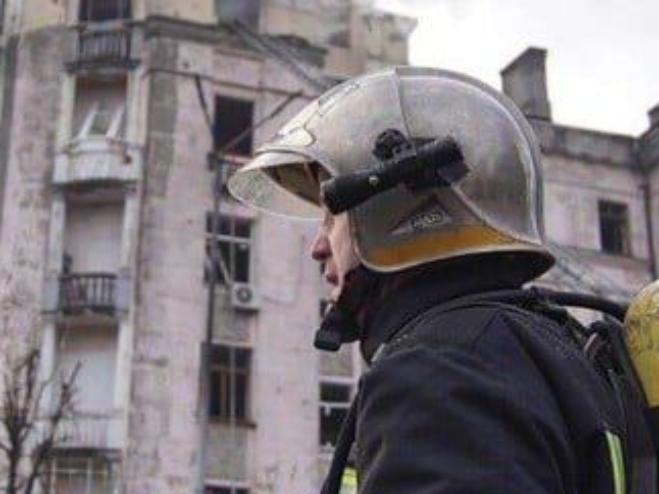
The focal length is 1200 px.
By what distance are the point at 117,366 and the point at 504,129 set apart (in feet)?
75.1

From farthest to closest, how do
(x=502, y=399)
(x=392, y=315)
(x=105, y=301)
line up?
1. (x=105, y=301)
2. (x=392, y=315)
3. (x=502, y=399)

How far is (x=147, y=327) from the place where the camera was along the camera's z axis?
24.9m

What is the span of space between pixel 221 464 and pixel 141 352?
282cm

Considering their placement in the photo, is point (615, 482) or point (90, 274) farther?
point (90, 274)

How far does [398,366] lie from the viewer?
2.09 meters

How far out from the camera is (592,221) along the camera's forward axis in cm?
3176

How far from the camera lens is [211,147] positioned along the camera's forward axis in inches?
1054

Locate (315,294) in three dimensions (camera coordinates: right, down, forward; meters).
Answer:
(-0.34, 1.05, 26.92)

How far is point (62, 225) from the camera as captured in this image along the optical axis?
26.0m

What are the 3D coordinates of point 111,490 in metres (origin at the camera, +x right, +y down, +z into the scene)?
(-4.38, 4.88, 23.97)

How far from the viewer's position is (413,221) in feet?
8.27

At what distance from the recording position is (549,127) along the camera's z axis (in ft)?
105

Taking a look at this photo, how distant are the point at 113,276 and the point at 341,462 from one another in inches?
918

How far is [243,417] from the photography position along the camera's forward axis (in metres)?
25.4

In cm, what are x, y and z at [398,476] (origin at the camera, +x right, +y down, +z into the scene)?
(11, 37, 197)

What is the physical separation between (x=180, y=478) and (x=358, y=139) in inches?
877

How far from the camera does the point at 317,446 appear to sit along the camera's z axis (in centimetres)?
2596

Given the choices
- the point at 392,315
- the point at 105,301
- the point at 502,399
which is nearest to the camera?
the point at 502,399

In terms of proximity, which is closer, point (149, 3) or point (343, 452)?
point (343, 452)

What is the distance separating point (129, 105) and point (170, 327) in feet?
17.7

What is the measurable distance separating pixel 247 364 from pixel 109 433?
11.2 feet

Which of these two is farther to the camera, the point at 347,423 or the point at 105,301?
the point at 105,301
